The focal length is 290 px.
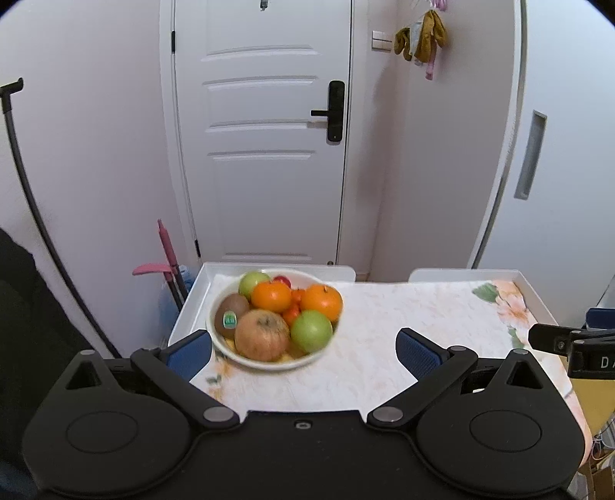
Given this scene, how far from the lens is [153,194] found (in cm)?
107.3

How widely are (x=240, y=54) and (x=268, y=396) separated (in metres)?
1.23

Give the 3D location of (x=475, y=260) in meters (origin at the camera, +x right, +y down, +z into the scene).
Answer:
(0.404, -0.014, 0.594)

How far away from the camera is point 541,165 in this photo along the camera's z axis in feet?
1.40

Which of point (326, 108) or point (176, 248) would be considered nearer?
point (326, 108)

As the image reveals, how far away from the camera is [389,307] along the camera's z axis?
18.38 inches

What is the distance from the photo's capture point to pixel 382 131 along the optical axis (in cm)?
112.6

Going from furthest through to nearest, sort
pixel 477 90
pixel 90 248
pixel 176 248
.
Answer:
1. pixel 176 248
2. pixel 90 248
3. pixel 477 90

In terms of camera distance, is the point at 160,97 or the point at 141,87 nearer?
the point at 141,87

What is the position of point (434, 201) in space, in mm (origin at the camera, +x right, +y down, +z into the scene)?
(375, -188, 754)

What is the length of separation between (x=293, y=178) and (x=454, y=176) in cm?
79.8

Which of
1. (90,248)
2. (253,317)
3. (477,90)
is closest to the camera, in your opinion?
(253,317)

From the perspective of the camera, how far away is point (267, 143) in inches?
46.22

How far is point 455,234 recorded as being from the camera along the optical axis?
2.096 feet

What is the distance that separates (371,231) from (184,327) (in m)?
1.20

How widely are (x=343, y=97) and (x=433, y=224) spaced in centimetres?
67.0

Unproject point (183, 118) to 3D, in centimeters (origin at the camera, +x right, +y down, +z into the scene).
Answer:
(-54.9, -67.0, 108.7)

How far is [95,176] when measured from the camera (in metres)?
0.68

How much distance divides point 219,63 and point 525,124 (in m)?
1.13

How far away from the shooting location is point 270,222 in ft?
4.63

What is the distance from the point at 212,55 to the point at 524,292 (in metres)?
1.35

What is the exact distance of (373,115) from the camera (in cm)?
108.8
